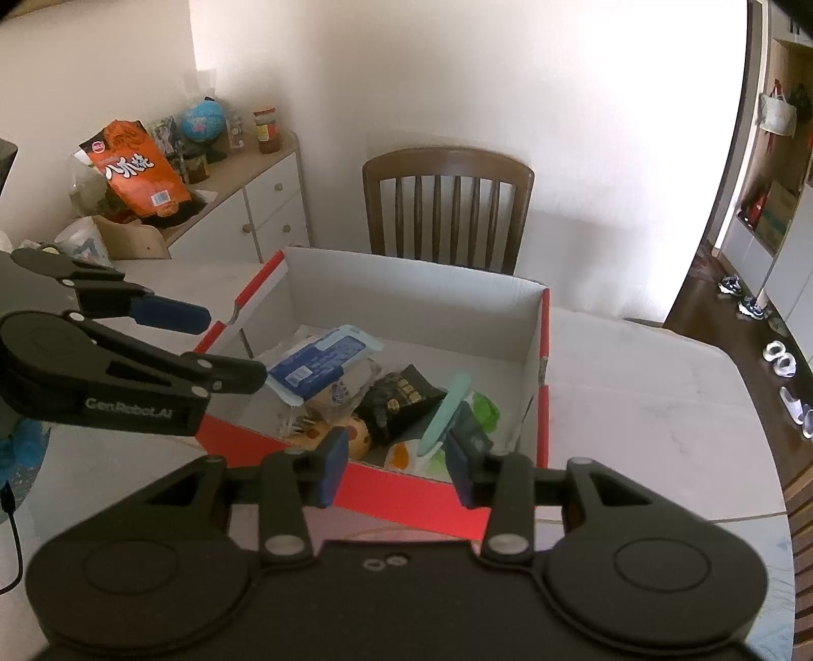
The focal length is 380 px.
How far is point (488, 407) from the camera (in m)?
0.302
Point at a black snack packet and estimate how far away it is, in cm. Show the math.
Position in the image: (399, 398)
Edge pixels: (367, 426), (424, 378)
Size in pixels = √((424 - 367)² + (426 - 378)²) = 75 px
Physical size ≈ 6.3 cm
Distance = focal length × physical size / size in pixels = 380 × 6.3 / 75 = 31.9 cm
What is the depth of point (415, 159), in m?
0.903
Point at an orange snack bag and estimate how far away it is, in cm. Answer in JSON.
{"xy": [122, 150], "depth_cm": 46.4}
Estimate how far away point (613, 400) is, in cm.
36.6
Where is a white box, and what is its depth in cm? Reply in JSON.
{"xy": [444, 320], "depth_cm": 39.1}
